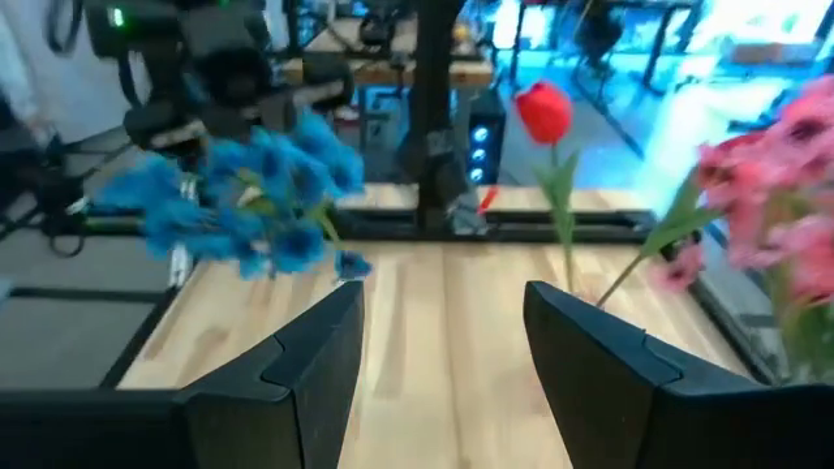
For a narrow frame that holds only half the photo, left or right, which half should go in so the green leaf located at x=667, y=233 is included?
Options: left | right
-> right
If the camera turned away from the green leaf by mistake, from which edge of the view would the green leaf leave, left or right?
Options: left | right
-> right
